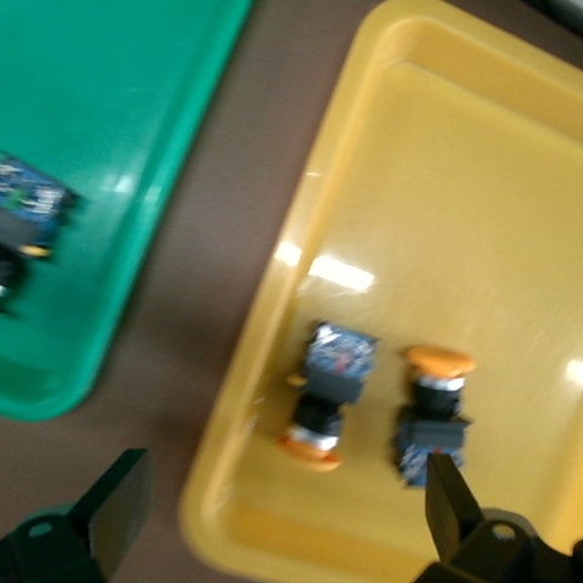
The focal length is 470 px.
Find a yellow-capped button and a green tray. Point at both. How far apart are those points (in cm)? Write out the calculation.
Yellow-capped button: at (435, 361), depth ~ 27.5 cm
Green tray: at (90, 90), depth ~ 25.4 cm
Gap across the image ~ 24.4 cm
Depth gap = 27.5 - 25.4 = 2.1 cm
Straight-line distance = sqrt(gap across the image**2 + depth gap**2) = sqrt(24.4**2 + 2.1**2) = 24.5 cm
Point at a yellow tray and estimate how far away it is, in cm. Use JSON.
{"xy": [497, 207], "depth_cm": 29.7}
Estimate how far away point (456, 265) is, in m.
0.294
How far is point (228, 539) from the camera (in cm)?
25.9
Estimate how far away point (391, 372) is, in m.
0.293
